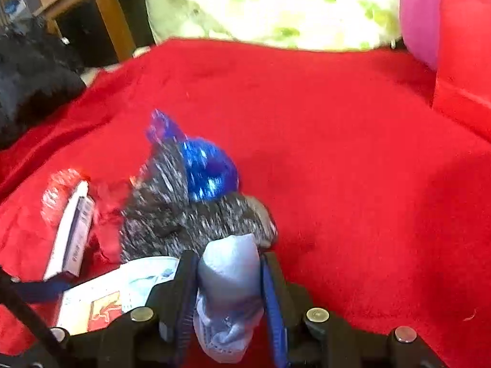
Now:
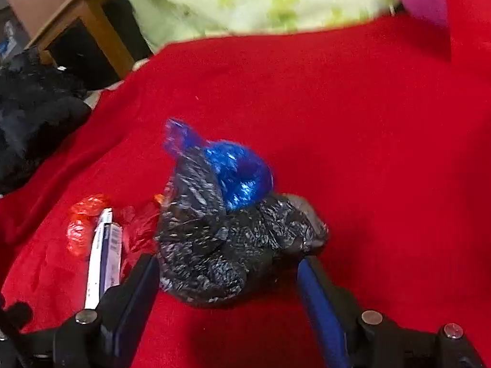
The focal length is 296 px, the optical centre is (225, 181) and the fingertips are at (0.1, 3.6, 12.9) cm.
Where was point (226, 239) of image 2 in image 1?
[184, 225]
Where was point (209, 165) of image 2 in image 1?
[182, 157]
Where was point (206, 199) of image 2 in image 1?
[173, 186]
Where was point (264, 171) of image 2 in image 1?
[231, 171]
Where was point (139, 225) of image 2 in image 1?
[110, 201]
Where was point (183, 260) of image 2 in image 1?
[143, 236]
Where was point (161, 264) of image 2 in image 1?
[123, 238]
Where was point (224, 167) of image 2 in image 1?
[195, 162]
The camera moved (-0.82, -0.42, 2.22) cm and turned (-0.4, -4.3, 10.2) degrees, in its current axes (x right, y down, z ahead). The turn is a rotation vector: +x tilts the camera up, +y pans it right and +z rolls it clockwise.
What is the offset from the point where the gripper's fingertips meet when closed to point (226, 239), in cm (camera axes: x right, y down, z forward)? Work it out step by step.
Same point in image 1: (184, 225)
Lens distortion: small
With the camera's turn undone = (184, 225) rotated by (0.4, 4.3, -10.2) degrees = (215, 227)
Shift in y = 227 - 239 = -12 px
Pixels from centre = 227 - 181 = 46 px
Depth = (focal length * move down - pixels from centre * move ahead) / shift = (296 * (-0.42) - 46 * 2.22) / (-12) = (-124.32 - 102.12) / (-12) = -226.44 / (-12) = 18.9 cm
Right of the camera = (x - centre x) * depth / focal length = (226 - 225) * 18.9 / 296 = 0.1 cm
Down from the camera = (y - centre y) * depth / focal length = (239 - 181) * 18.9 / 296 = 3.7 cm
Offset = (right, down, depth) - fingertips = (0.1, 3.7, 18.9) - (0.1, 3.6, 12.9) = (0.0, 0.1, 6.0) cm
Between the fingers? no
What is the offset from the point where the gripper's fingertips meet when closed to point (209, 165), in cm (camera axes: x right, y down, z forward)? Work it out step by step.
Same point in image 1: (182, 157)
Lens distortion: small
With the camera's turn undone = (182, 157) rotated by (0.4, 4.3, -10.2) degrees = (201, 161)
Shift in x = 201 - 209 = -8 px, too small to triangulate
Depth: about 20.1 cm
Right of the camera = (x - centre x) * depth / focal length = (209 - 225) * 20.1 / 296 = -1.1 cm
Down from the camera = (y - centre y) * depth / focal length = (165 - 181) * 20.1 / 296 = -1.1 cm
Offset = (right, down, depth) - fingertips = (-1.1, -1.1, 20.1) - (0.1, 3.6, 12.9) = (-1.2, -4.7, 7.2) cm
Between the fingers? no
